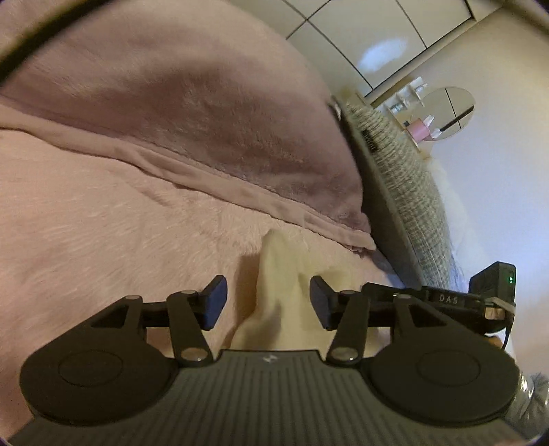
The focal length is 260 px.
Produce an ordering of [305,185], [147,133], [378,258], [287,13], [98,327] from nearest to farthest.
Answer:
1. [98,327]
2. [147,133]
3. [305,185]
4. [378,258]
5. [287,13]

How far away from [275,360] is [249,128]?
0.200m

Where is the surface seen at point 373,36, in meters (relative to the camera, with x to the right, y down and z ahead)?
(0.734, -1.307, 1.344)

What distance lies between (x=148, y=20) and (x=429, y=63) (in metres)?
2.139

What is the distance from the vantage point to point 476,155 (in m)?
1.156

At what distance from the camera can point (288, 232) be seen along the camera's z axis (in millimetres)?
276

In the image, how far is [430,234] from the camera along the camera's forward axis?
35.5 cm

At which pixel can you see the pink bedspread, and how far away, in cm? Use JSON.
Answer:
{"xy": [103, 247], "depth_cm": 13.7}

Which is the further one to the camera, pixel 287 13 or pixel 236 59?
pixel 287 13

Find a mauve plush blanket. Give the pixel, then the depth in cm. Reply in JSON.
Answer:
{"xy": [206, 113], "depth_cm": 19.1}

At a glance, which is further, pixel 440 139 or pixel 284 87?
pixel 440 139

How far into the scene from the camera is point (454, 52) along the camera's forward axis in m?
1.242

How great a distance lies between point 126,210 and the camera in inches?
6.34

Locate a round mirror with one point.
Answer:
(446, 113)

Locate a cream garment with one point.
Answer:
(280,274)

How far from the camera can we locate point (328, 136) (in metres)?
0.283

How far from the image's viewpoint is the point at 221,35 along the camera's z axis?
18.8cm

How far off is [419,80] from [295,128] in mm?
1906

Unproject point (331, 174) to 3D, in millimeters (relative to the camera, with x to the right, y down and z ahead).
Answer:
(75, -57, 301)

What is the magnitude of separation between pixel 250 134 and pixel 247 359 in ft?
0.654

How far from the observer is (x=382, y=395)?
0.145 ft
